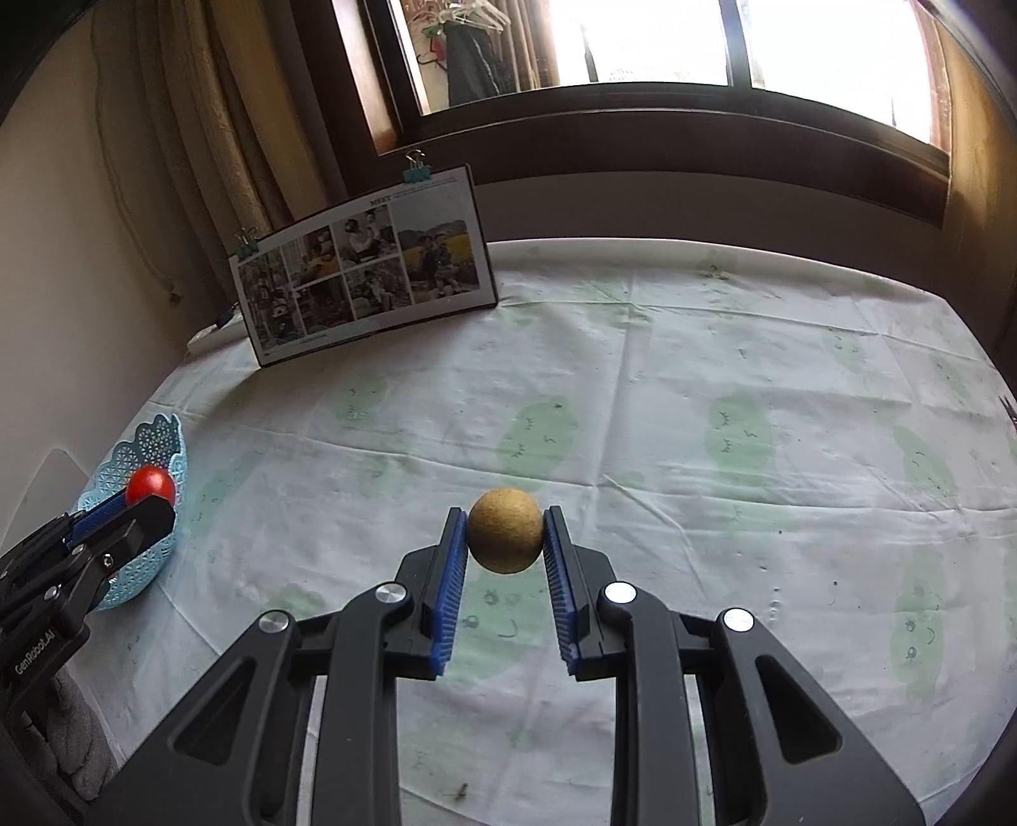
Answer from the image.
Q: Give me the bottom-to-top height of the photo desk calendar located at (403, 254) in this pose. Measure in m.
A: It's 0.122 metres tall.
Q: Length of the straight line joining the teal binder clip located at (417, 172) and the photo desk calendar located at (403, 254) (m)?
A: My estimate is 0.084 metres.
